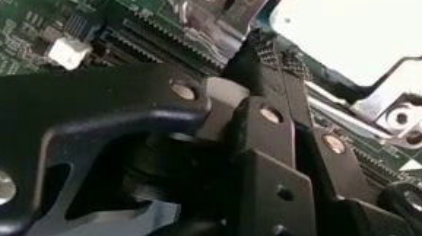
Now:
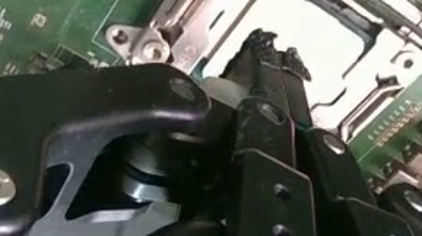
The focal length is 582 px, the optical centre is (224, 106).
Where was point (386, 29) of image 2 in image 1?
out of view
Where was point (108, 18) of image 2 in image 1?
out of view
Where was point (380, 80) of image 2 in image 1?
out of view
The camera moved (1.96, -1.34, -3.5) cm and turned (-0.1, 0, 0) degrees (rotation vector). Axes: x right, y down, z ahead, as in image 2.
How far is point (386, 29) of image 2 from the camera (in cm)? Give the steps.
In image 1: out of view, so can't triangulate
Estimated depth ≈ 18.3 cm
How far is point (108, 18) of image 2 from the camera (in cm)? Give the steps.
In image 1: out of view, so can't triangulate
Estimated depth ≈ 19.4 cm
